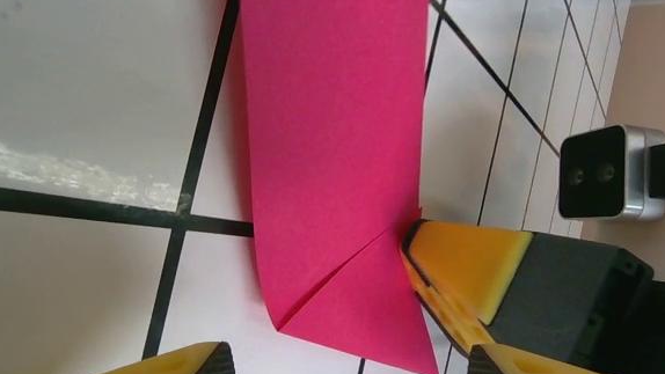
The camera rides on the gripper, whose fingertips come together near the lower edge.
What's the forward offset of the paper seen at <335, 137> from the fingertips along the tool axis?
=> About 65 millimeters.
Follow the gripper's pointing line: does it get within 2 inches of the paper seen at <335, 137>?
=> Yes
